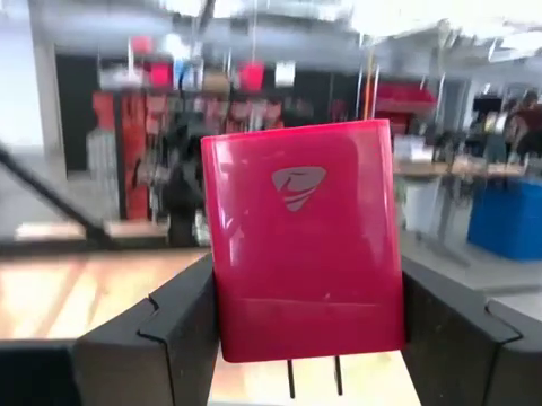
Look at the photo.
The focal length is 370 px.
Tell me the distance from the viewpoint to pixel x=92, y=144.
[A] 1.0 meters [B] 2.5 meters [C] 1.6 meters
B

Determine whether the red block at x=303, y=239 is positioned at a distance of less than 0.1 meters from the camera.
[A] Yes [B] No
A

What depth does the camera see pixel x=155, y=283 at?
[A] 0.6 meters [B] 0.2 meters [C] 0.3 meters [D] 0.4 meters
A

